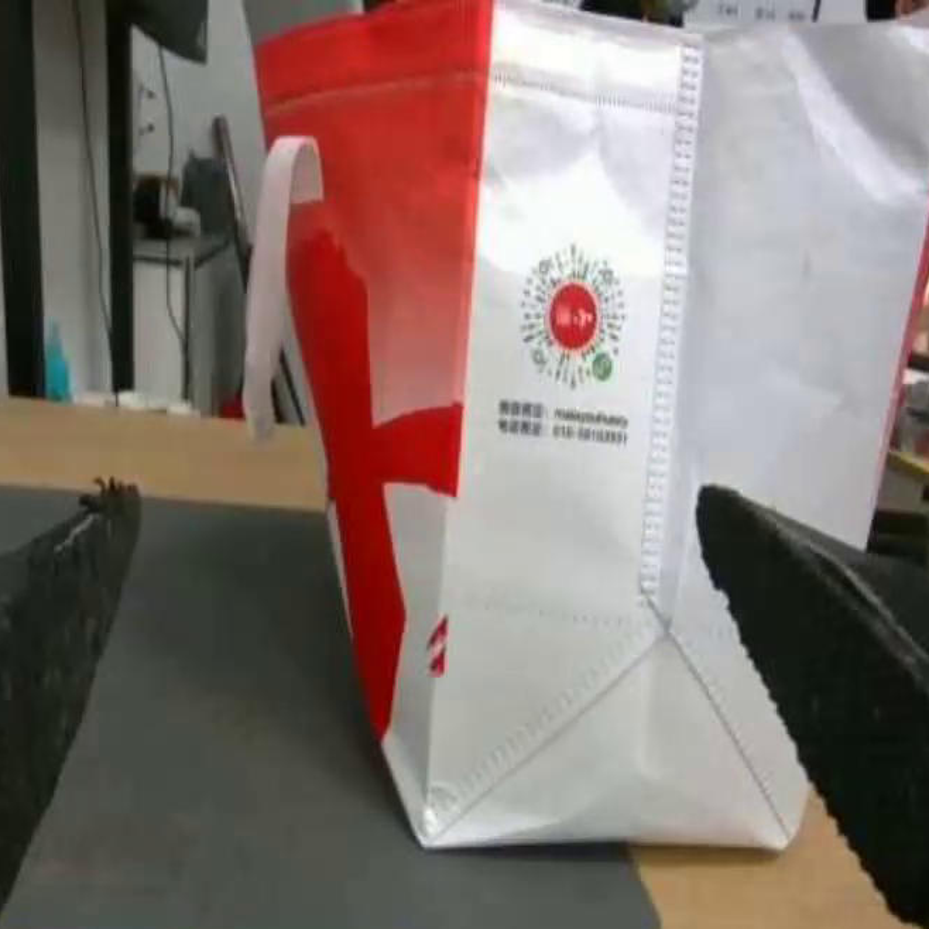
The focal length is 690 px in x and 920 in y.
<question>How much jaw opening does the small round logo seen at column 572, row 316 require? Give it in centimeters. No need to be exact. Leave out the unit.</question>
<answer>4</answer>
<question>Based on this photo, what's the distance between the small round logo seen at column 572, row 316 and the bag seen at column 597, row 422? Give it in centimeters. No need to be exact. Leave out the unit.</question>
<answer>4</answer>
